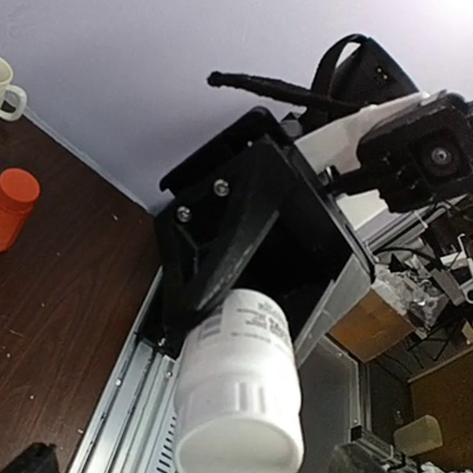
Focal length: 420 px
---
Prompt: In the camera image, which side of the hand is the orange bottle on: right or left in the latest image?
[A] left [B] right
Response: A

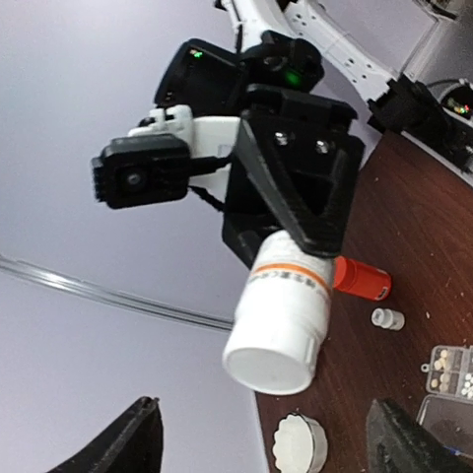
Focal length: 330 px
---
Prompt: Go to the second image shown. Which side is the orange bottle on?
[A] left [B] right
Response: B

